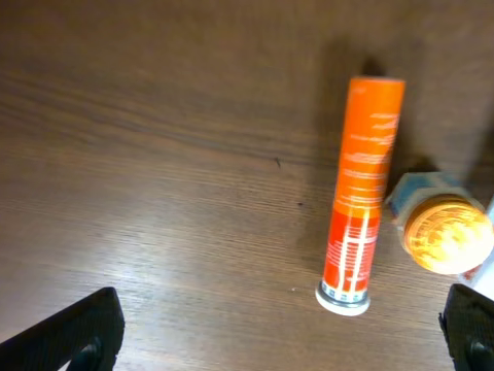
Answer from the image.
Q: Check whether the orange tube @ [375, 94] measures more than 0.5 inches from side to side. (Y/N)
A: Y.
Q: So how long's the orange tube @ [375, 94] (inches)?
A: 5.2 inches.
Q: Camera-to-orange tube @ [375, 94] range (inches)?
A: 6.2 inches.
